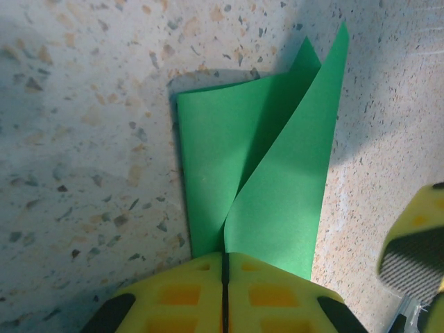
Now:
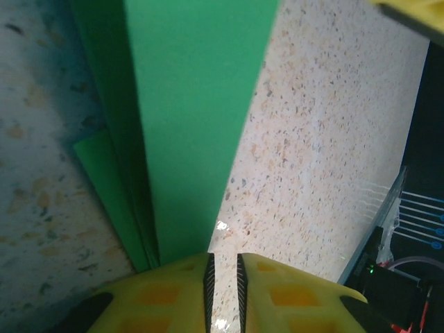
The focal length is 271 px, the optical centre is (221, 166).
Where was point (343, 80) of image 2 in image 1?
[361, 240]
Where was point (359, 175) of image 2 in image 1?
[377, 289]
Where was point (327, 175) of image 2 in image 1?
hidden
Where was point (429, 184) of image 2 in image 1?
out of view
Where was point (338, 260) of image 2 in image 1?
out of view
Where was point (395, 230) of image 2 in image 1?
[424, 308]
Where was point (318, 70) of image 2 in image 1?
[338, 252]
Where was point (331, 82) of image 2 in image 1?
[350, 250]
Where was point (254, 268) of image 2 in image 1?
on the gripper
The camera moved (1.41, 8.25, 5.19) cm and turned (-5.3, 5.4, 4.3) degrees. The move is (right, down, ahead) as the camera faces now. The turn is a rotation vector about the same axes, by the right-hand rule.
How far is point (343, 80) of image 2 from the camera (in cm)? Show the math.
In image 1: (361, 240)
Lens distortion: small
Without the rotation = (361, 240) rotated by (5.3, -5.4, -4.3) degrees = (332, 202)
Shift in y = 202 - 80 = 122 px
Pixels from centre = 202 - 166 = 36 px
Depth = (focal length * move down - pixels from centre * move ahead) / shift = (271 * 8.25 - 36 * 5.19) / 122 = (2235.75 - 186.84) / 122 = 2048.91 / 122 = 16.8 cm
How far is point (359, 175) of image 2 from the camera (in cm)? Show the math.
In image 1: (377, 289)
Lens distortion: small
Without the rotation = (377, 289) rotated by (5.3, -5.4, -4.3) degrees = (347, 245)
Shift in y = 245 - 175 = 70 px
Pixels from centre = 245 - 166 = 79 px
Depth = (focal length * move down - pixels from centre * move ahead) / shift = (271 * 8.25 - 79 * 5.19) / 70 = (2235.75 - 410.01) / 70 = 1825.74 / 70 = 26.1 cm
